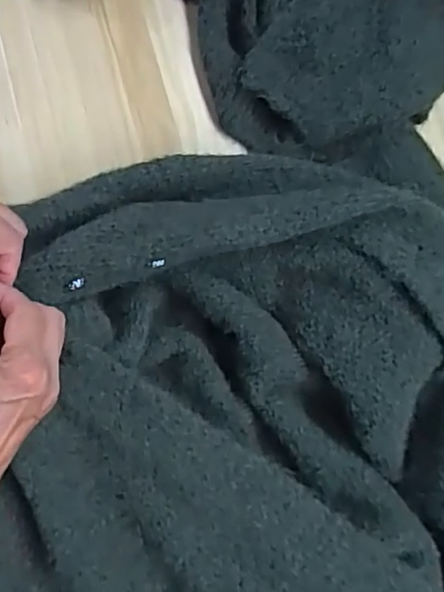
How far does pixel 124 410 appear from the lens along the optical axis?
43.3cm

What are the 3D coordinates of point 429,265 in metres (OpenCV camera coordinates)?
(0.149, -0.028, 0.449)

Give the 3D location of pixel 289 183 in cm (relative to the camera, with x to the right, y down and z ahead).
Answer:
(5.5, -9.6, 48.2)

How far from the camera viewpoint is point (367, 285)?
456 millimetres

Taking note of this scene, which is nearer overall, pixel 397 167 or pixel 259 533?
pixel 259 533

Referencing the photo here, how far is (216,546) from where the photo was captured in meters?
0.47

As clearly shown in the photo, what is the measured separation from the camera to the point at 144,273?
0.45 metres

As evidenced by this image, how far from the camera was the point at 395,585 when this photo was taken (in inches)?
18.64

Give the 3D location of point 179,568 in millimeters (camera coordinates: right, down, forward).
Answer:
(-35, 189, 468)

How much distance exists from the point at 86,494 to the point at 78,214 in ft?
0.69

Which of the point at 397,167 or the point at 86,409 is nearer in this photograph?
the point at 86,409

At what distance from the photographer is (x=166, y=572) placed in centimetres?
48.6

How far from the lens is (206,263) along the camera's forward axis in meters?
0.47

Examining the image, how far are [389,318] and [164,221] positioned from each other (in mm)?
181

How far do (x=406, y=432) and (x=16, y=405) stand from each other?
0.997 feet

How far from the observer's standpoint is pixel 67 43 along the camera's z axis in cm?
50.6

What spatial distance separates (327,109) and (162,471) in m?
0.31

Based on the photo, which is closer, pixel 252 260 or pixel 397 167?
pixel 252 260

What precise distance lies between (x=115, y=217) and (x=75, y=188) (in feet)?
0.14

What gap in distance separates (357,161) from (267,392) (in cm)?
21.5

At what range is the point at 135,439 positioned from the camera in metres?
0.44
